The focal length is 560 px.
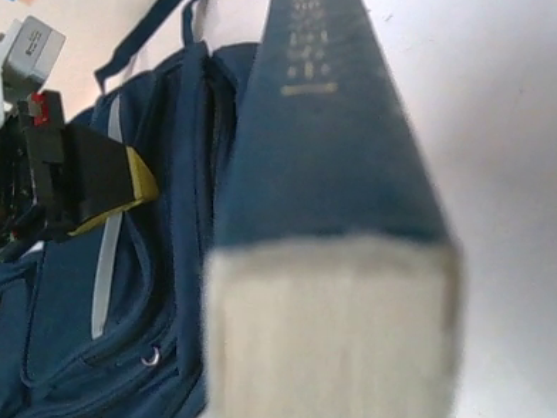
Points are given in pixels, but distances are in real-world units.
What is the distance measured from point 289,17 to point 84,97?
0.766 metres

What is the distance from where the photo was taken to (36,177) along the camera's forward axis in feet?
0.965

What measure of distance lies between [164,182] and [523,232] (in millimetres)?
219

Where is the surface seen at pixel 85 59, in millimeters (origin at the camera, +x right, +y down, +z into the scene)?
(-241, -188, 725)

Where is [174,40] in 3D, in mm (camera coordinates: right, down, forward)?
(-110, -178, 606)

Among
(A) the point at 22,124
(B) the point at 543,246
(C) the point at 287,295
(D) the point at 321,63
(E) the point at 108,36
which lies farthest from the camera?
(E) the point at 108,36

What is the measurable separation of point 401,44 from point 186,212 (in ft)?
0.522

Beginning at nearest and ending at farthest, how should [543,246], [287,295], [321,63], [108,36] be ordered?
[287,295], [321,63], [543,246], [108,36]

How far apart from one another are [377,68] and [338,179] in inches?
0.81

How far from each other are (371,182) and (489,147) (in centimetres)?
23.6

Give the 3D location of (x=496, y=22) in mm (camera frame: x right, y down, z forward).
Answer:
(111, -95, 281)

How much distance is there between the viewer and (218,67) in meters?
0.358

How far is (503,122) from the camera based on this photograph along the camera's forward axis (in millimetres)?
259

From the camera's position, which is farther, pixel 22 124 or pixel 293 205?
pixel 22 124

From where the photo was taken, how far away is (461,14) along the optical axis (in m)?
0.301

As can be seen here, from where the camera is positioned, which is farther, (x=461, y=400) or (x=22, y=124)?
(x=22, y=124)

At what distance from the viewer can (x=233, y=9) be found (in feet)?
1.709

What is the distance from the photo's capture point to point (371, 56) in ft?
0.209

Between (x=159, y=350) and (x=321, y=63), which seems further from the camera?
(x=159, y=350)

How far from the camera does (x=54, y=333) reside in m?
0.381

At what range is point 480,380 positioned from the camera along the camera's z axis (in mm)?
227

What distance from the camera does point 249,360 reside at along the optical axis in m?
0.042

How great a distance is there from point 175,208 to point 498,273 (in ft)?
0.580
